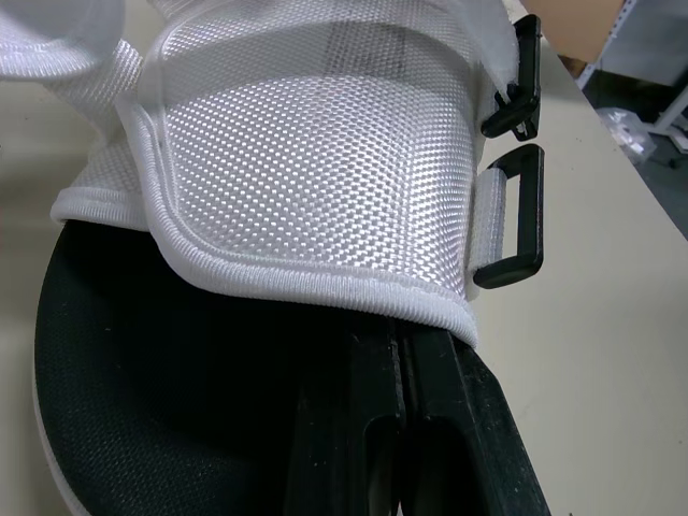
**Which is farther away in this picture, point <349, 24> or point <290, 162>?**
Point <349, 24>

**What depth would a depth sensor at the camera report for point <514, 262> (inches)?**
3.1 in

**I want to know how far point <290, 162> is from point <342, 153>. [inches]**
0.4 in

